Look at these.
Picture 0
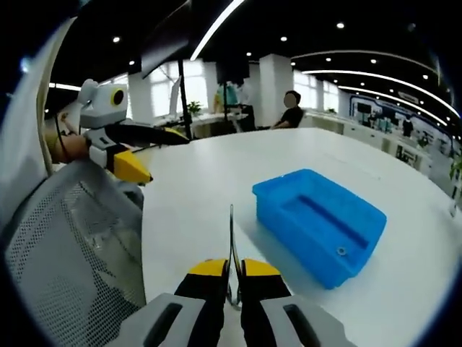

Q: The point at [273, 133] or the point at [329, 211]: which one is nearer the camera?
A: The point at [329, 211].
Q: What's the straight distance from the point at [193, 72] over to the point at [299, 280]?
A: Roughly 4630 millimetres.
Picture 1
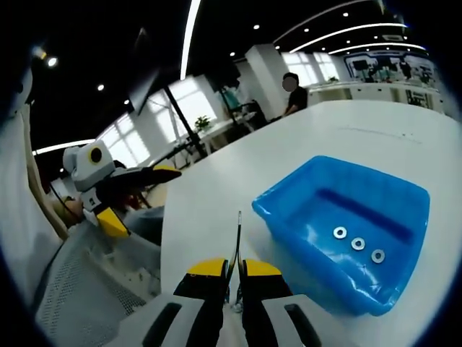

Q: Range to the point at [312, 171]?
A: Roughly 186 millimetres.
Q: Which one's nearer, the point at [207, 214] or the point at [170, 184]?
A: The point at [207, 214].
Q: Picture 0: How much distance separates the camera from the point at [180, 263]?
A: Roughly 160 millimetres.
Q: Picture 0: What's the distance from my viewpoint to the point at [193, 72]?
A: Roughly 3260 millimetres.
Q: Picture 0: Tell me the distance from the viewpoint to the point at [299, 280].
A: Roughly 131 millimetres.
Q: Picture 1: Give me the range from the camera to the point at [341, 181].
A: Roughly 159 millimetres.
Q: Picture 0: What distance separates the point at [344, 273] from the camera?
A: Roughly 90 millimetres.
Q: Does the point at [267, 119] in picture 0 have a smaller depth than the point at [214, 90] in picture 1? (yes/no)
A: No.
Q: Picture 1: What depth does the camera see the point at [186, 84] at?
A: Roughly 3462 millimetres.
